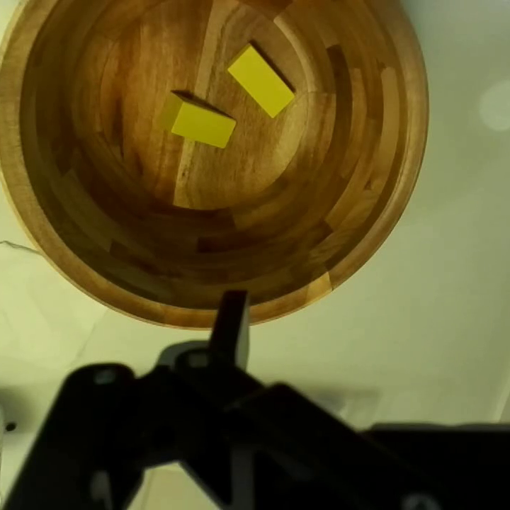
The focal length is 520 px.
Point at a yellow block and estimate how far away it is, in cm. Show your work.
Position in the image: (202, 126)
Edge pixels: (163, 108), (229, 138)
Size in the image = √((229 − 163)² + (138 − 108)²) = 72 px
Physical size ≈ 6.4 cm
Distance from the camera = focal length × physical size / size in the image = 520 × 6.4 / 72 = 46.2 cm
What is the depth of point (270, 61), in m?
0.457
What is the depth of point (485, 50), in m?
0.525
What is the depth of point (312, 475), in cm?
7.8
